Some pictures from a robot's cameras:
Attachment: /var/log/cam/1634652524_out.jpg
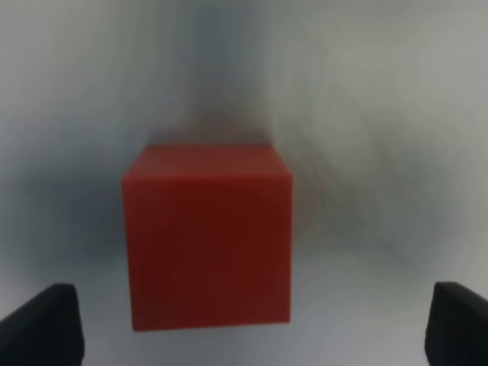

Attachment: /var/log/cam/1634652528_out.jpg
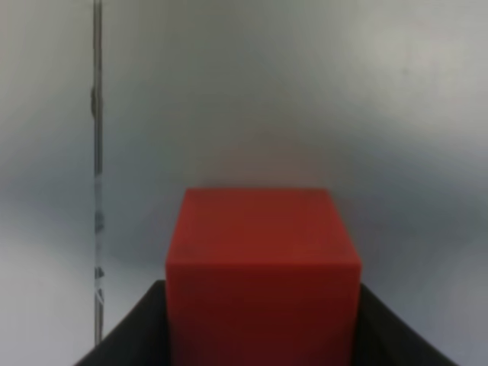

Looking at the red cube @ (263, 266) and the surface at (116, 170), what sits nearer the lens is the red cube @ (263, 266).
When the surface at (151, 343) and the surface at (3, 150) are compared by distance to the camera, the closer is the surface at (151, 343).
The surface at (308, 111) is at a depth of 11.8 cm.
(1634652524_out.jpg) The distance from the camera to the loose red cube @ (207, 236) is 11.3 cm.
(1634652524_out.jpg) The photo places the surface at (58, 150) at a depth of 14.0 cm.
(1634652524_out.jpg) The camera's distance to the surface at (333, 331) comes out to 16.2 cm.
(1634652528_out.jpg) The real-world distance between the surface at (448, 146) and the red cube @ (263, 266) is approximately 6.2 cm.
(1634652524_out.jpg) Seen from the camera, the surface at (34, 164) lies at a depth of 14.0 cm.
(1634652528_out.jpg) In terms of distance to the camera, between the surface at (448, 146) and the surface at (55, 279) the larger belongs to the surface at (55, 279).
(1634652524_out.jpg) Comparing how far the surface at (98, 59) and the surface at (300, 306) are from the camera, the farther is the surface at (300, 306).
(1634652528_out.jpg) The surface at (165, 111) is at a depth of 12.0 cm.
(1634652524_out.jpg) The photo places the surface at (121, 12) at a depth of 13.3 cm.
